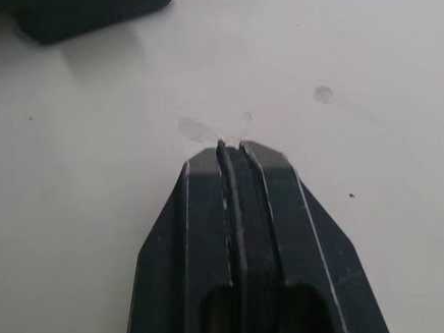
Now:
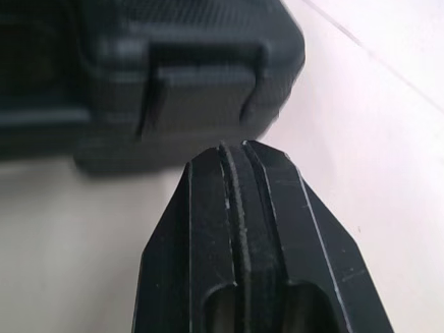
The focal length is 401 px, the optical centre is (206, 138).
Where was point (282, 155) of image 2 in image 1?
on the gripper
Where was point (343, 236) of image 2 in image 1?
on the gripper
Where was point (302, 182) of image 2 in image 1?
on the gripper
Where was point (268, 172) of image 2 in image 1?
on the gripper
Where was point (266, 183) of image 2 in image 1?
on the gripper
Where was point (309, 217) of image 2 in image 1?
on the gripper
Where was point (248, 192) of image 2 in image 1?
on the gripper
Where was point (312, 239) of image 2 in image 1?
on the gripper
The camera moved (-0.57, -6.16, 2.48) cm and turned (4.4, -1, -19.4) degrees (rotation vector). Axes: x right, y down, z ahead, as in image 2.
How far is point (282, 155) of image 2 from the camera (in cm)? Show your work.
In image 1: it moves with the camera, so can't triangulate
Depth by eye ≈ 7.8 cm
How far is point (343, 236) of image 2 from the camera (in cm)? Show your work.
In image 1: it moves with the camera, so can't triangulate
Depth by eye ≈ 6.3 cm
